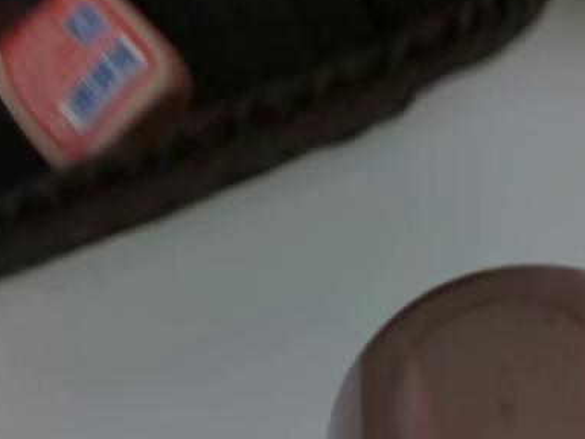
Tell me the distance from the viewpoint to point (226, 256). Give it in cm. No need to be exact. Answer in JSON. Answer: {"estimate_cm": 32}
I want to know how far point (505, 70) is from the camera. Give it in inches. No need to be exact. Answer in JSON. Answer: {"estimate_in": 13}
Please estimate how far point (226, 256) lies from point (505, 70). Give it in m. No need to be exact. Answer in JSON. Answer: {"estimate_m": 0.12}
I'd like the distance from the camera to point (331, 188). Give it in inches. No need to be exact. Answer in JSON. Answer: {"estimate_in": 13}
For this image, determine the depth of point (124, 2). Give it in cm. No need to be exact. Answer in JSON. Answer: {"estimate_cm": 29}
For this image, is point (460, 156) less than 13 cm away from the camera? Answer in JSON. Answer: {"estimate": false}
